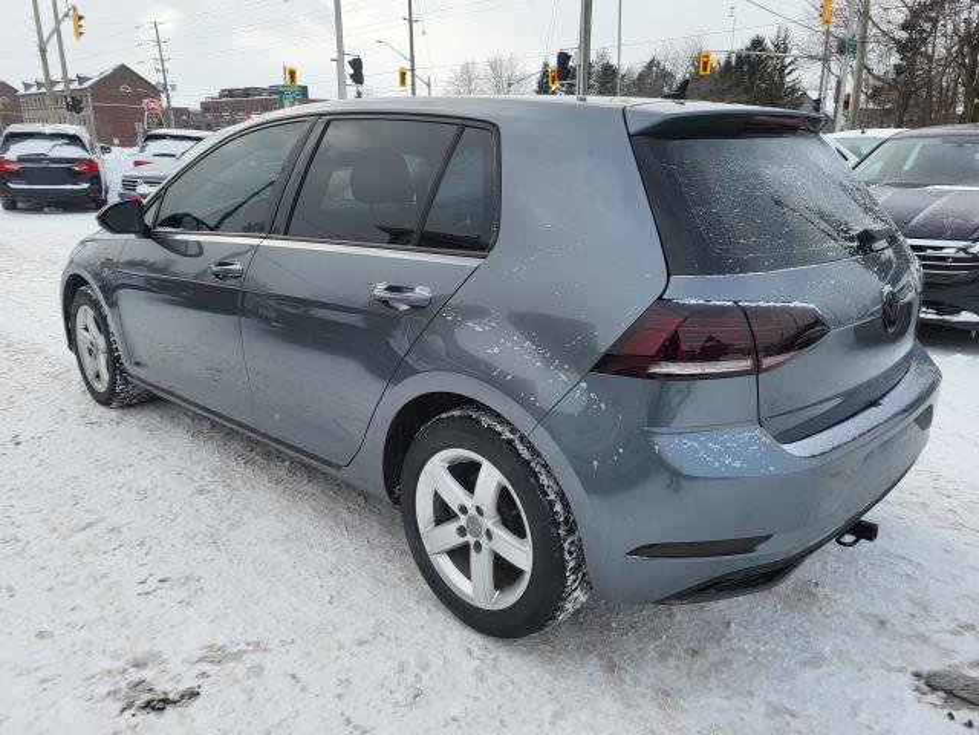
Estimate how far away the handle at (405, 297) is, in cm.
190.0
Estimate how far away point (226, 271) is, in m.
2.470
